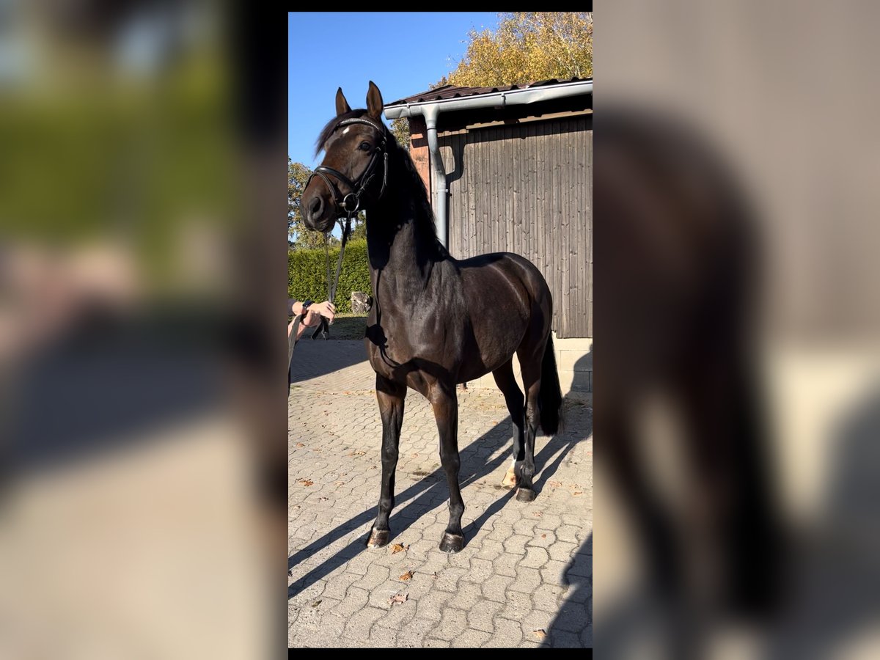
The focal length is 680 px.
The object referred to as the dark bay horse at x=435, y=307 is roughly 240 centimetres long.
